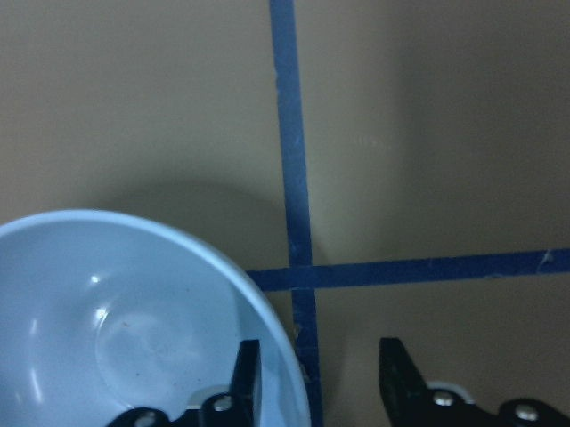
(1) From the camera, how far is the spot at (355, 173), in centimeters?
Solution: 17.3
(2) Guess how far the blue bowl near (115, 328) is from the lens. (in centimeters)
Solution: 17.9
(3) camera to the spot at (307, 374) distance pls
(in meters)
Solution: 0.184
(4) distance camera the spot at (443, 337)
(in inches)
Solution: 7.0
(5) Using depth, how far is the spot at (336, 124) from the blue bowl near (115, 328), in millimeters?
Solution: 129
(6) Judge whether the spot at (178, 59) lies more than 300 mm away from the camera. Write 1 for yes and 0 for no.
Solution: 0
